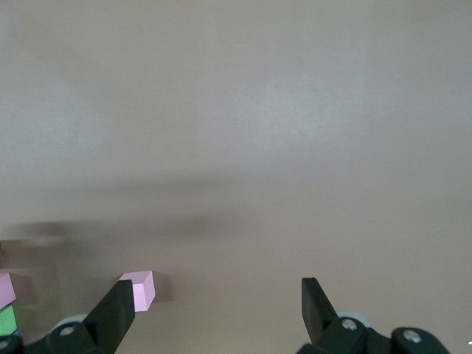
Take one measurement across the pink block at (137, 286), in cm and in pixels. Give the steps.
Physical size ≈ 8.1 cm
Opposite edges: (135, 272), (142, 310)
Apparent size = √((142 - 135)² + (310 - 272)²) = 39 px
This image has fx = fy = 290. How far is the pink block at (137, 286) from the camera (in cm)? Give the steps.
Depth = focal length × physical size / apparent size = 290 × 8.1 / 39 = 60.2 cm
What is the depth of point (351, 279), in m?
0.623
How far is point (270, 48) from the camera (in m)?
0.559
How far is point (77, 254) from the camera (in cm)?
62.7
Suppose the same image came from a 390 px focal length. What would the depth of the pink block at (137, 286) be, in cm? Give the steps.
Depth = focal length × physical size / apparent size = 390 × 8.1 / 39 = 81.0 cm
